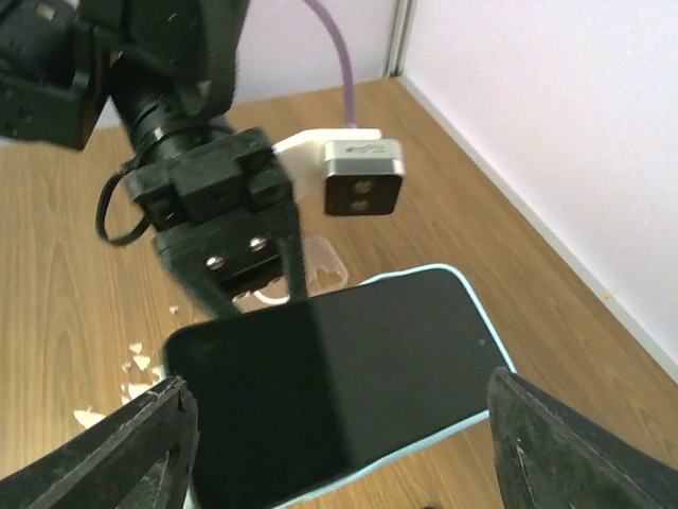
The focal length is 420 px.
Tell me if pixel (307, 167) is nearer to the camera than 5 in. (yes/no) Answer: no
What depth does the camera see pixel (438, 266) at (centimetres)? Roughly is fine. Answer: Estimated at 22 cm.
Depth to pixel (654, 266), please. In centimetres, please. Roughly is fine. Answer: Roughly 45 cm.
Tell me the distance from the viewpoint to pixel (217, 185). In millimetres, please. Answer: Roughly 174 mm.
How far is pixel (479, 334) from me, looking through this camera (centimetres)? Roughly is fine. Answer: Somewhere near 20 cm.
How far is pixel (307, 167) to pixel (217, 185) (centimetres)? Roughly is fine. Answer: Just about 6 cm.
